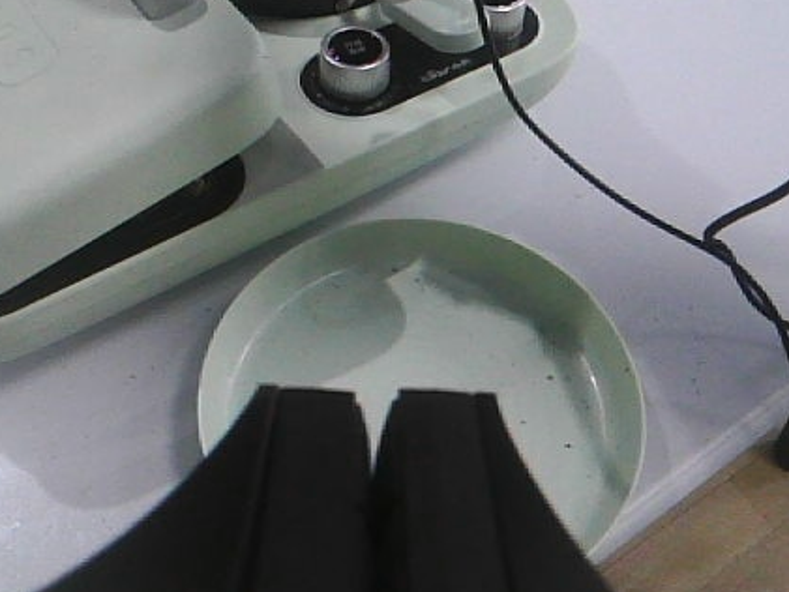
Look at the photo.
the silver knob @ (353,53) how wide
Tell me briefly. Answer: 3.2 cm or so.
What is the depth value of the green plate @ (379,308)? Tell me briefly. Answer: About 42.5 cm from the camera.
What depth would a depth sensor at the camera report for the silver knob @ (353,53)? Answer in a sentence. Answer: The depth is 42.9 cm.
